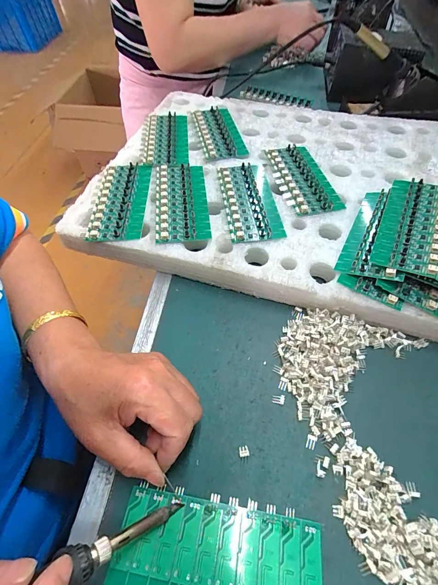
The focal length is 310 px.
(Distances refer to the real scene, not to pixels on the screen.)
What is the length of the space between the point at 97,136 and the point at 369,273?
144.1 centimetres

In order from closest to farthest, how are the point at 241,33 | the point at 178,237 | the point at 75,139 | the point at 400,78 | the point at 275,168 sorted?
1. the point at 178,237
2. the point at 275,168
3. the point at 400,78
4. the point at 241,33
5. the point at 75,139

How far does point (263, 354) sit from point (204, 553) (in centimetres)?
15.8

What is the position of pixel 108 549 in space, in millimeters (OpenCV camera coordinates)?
(-67, 155, 187)

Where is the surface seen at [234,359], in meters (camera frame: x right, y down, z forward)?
(0.015, 0.065, 0.301)

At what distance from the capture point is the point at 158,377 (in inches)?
8.91

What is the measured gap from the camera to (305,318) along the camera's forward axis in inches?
12.28

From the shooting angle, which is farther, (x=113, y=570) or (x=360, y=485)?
(x=360, y=485)

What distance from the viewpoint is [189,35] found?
663mm

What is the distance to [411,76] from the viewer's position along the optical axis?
0.49m

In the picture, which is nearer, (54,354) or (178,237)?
(54,354)

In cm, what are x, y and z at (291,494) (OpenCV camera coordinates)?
(5.5, 15.4, 23.7)

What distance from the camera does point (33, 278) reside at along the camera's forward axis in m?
0.30

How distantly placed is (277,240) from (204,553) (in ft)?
0.92

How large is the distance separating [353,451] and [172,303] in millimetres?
217

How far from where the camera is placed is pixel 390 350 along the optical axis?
30.0 cm

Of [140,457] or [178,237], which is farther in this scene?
[178,237]

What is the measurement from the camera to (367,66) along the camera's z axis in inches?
22.05

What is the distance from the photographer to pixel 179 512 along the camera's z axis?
0.741ft

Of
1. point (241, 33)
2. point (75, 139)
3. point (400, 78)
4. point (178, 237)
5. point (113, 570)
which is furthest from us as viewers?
point (75, 139)

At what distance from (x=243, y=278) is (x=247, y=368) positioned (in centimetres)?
9.1

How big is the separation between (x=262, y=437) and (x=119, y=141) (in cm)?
141.7

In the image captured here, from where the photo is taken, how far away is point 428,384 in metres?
0.28
